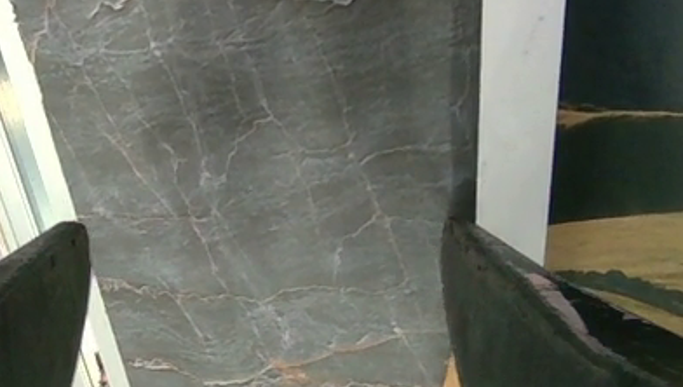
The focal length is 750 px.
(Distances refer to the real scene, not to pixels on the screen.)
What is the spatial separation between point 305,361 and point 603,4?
0.110 metres

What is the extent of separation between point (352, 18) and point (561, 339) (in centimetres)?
7.0

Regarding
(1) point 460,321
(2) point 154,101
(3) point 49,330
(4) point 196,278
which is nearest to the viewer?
(3) point 49,330

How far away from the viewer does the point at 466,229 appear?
13.8 centimetres

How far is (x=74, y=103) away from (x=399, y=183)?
3.00 inches

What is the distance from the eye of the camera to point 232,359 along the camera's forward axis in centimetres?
19.6

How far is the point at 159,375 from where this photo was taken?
0.209 m

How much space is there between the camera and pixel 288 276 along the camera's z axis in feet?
0.572

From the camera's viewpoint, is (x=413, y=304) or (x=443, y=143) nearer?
(x=443, y=143)

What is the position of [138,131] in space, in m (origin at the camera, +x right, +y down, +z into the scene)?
(-0.046, -0.014, 0.165)

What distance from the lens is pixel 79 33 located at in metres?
0.156

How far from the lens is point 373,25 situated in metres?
0.135

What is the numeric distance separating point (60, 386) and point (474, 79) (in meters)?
0.089

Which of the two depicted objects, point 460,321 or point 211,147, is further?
point 211,147

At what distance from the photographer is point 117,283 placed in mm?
195

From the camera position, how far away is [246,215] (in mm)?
168

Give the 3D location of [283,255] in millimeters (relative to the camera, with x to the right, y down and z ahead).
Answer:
(-14, 14, 171)

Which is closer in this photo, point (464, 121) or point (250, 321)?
point (464, 121)

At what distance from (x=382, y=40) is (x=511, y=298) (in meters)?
0.053

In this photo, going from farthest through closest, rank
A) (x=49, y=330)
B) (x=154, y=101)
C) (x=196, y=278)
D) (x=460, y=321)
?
(x=196, y=278) > (x=154, y=101) > (x=460, y=321) > (x=49, y=330)

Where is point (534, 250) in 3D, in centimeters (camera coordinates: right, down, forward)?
(3.5, 1.0, 14.5)

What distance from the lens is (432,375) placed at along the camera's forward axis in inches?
6.93
